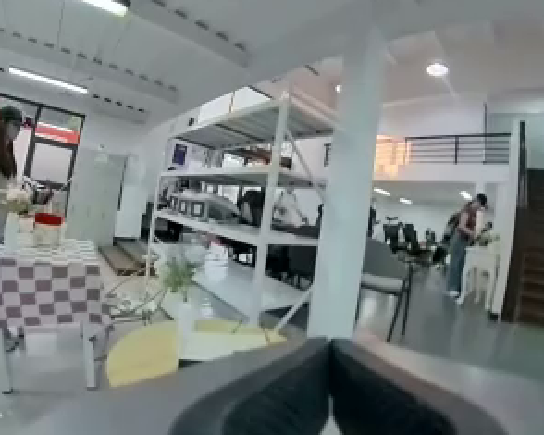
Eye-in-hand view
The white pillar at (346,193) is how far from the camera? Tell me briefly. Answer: Looking through the camera, the white pillar at (346,193) is about 173.7cm away.
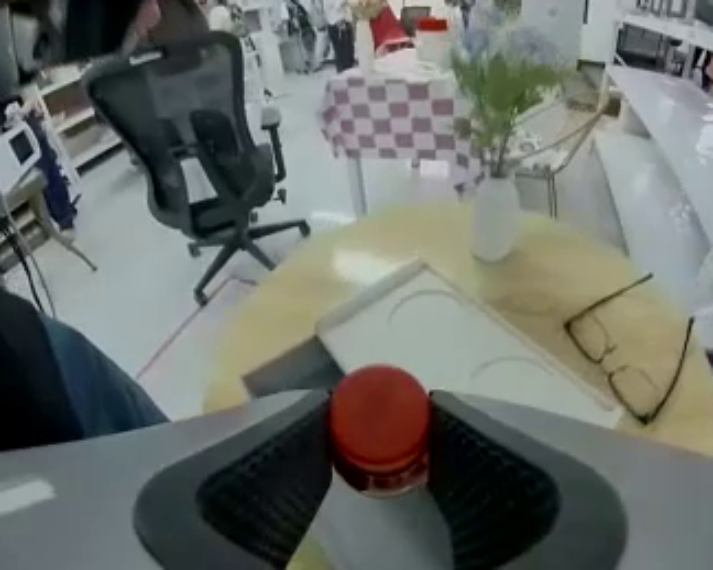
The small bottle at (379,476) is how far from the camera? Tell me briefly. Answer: Looking through the camera, the small bottle at (379,476) is about 9.7cm away.
